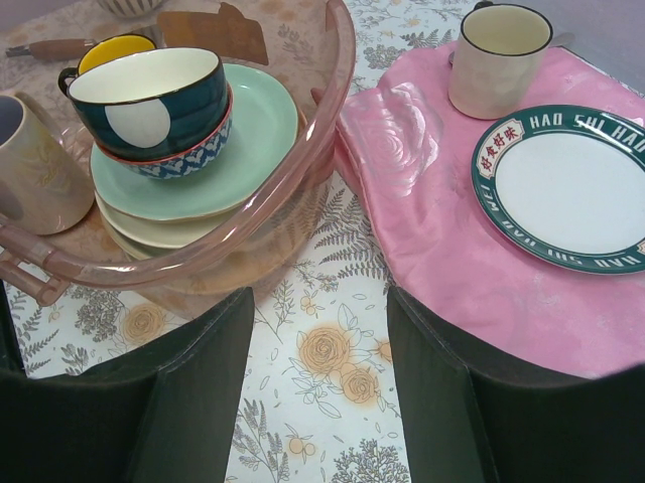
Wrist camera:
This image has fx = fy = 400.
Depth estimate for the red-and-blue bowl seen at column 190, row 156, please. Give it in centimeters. It's 30.3 centimeters away.
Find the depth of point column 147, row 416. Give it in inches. 2.4 inches.
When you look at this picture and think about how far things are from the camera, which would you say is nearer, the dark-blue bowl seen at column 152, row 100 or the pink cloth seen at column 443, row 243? That would be the dark-blue bowl.
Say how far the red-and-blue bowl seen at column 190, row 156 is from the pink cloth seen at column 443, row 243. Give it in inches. Roughly 8.9 inches.
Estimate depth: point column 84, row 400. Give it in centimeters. Looks like 4.5 centimeters.
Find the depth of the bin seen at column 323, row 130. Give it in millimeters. It's roughly 251 millimeters from the lens.
